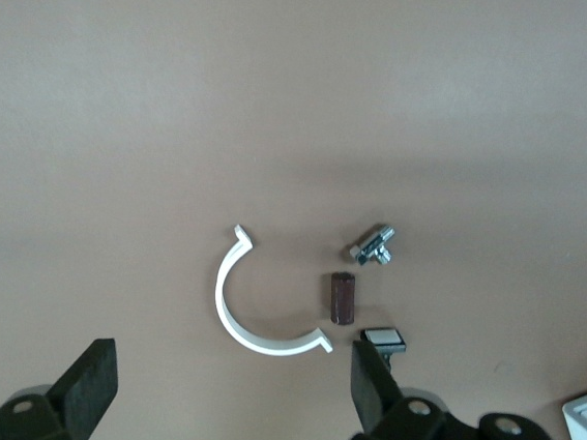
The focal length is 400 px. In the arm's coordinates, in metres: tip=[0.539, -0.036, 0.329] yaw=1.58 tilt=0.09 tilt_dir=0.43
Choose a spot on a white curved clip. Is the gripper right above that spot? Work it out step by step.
White curved clip: at (270, 347)
Where the gripper would land: (240, 217)
Offset right in the image ≈ 0.034 m
Offset up in the image ≈ -0.167 m
Image right, in the arm's axes = (cos(yaw), sin(yaw)) = (cos(1.58), sin(1.58)) = (-0.009, 1.000)
Image up, in the arm's axes = (-sin(yaw), cos(yaw)) = (-1.000, -0.009)
Move = offset right × image right + offset up × image up = 0.034 × (-0.009, 1.000) + (-0.167) × (-1.000, -0.009) = (0.167, 0.036) m
Target = tip + move = (0.539, -0.036) + (0.167, 0.036) = (0.706, 0.000) m
Distance to move = √(0.167² + 0.036²) = 0.171 m
Lined up (within 0.02 m)? 0.171 ≥ 0.02, so no
